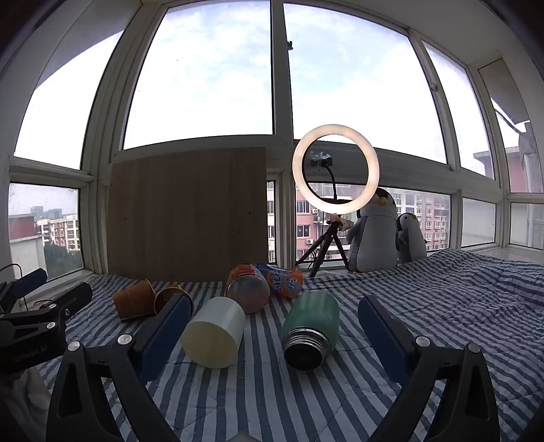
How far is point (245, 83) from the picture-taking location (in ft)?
2.06

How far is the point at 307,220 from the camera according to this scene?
28.24 inches

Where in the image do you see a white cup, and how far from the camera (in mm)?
(215, 336), 220 mm

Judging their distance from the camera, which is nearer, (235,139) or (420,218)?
(235,139)

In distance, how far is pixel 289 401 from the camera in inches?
6.65

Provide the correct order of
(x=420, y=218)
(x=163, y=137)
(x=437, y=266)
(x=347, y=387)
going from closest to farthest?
(x=347, y=387) → (x=437, y=266) → (x=163, y=137) → (x=420, y=218)

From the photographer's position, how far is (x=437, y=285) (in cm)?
42.3

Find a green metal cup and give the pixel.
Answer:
(311,326)

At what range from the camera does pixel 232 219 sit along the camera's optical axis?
0.59 m

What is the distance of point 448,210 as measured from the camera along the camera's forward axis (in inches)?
31.52

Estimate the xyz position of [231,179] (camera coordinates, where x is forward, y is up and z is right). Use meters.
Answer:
(0.595, 0.167, -0.123)

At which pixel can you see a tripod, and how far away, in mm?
[325,248], 604 mm

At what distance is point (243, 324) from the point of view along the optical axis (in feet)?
0.93

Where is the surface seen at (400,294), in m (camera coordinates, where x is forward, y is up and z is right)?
(0.425, -0.141, 0.305)

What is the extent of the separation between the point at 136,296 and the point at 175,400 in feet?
0.76

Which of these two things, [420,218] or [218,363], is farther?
[420,218]

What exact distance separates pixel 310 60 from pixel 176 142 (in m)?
0.63

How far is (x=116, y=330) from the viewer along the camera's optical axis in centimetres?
26.5

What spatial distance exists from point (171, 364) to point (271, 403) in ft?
0.47

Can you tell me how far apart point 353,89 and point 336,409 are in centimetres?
97.3
